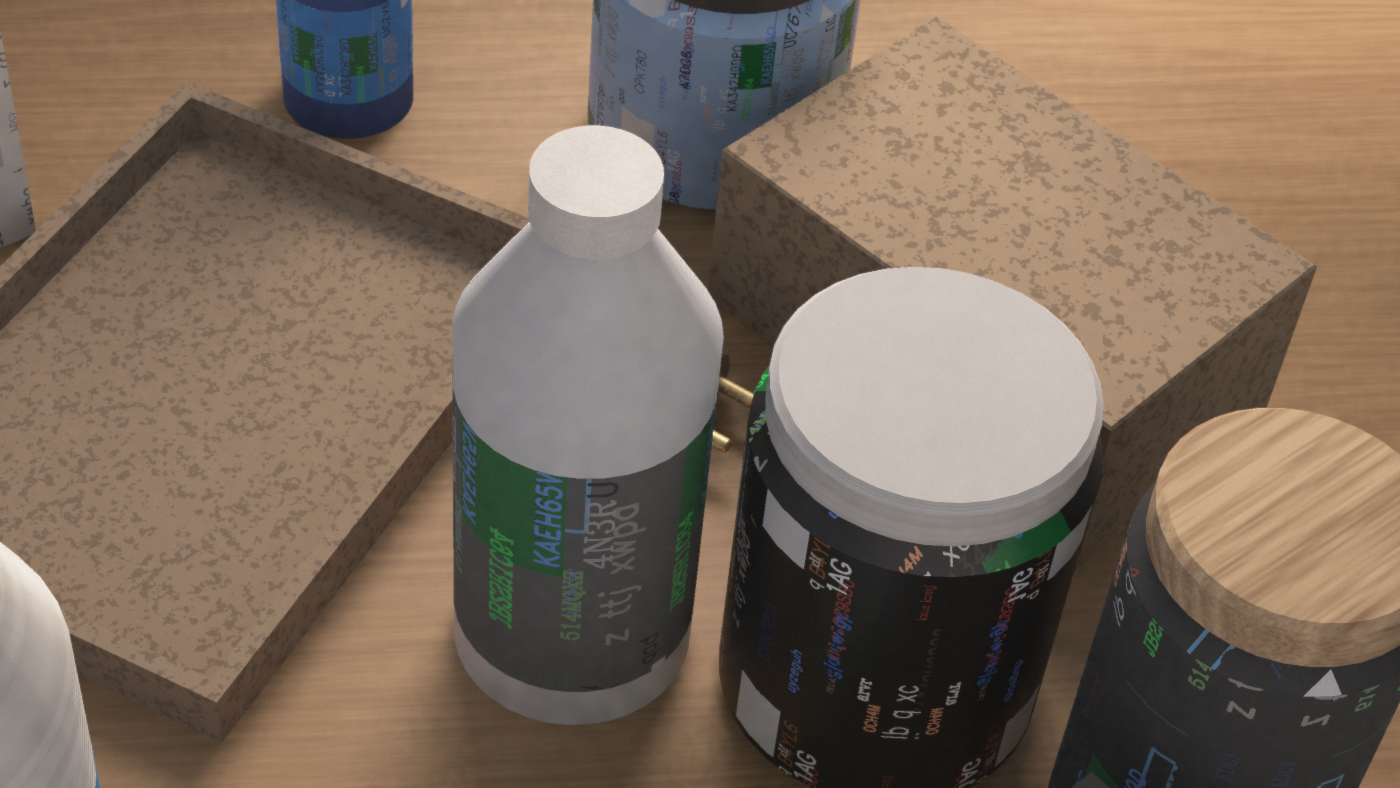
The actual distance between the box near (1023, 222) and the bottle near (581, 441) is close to 19.0 cm.
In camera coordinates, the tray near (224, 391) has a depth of 71.9 cm.
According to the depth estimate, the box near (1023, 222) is 70.4 cm from the camera.
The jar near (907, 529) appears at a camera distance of 56.0 cm.
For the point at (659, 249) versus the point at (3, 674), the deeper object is the point at (659, 249).
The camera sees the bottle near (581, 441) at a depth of 56.9 cm.
